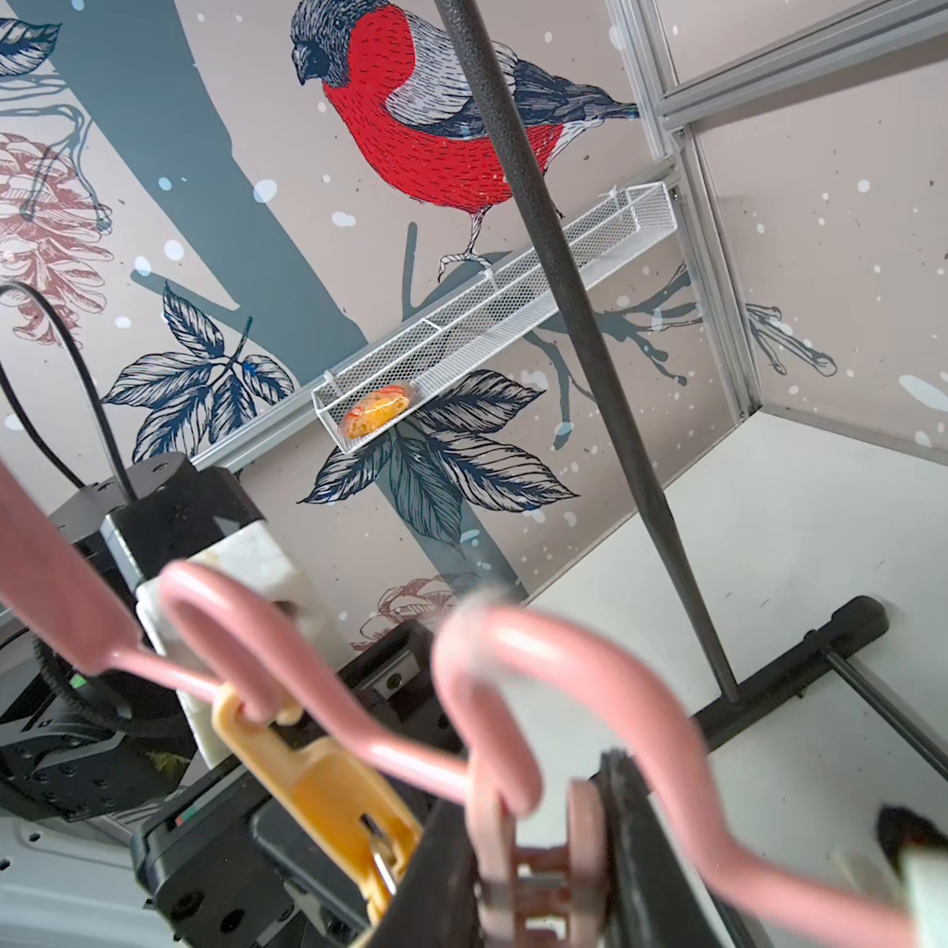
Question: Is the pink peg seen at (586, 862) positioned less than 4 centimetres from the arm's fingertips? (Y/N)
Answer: Y

